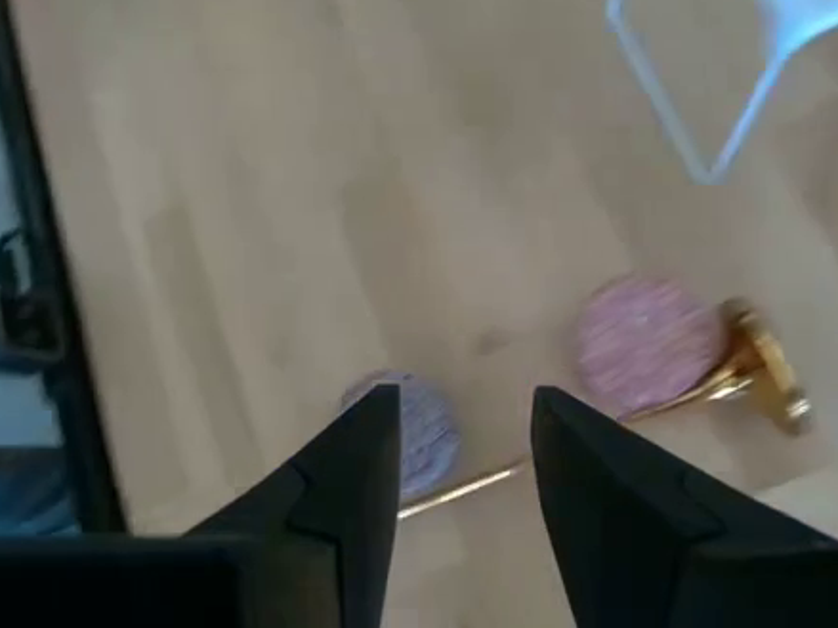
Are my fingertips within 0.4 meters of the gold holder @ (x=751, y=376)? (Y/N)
Y.
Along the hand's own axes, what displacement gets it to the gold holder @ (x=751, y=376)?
0.137 meters to the right / 0.068 meters down / 0.148 meters forward.
